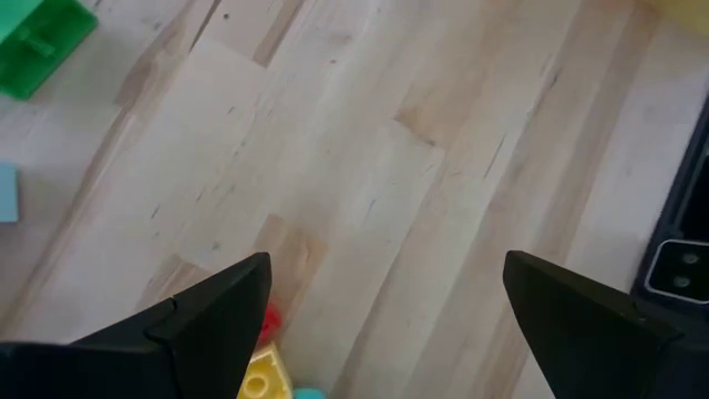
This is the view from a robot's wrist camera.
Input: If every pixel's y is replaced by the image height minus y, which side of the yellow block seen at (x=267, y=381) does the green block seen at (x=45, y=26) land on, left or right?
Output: left
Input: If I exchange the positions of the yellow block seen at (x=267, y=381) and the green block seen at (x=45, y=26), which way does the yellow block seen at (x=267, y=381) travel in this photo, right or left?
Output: left
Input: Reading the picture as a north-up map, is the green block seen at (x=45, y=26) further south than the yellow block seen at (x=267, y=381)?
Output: no
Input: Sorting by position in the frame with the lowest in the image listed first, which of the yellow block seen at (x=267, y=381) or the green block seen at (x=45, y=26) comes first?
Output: the yellow block
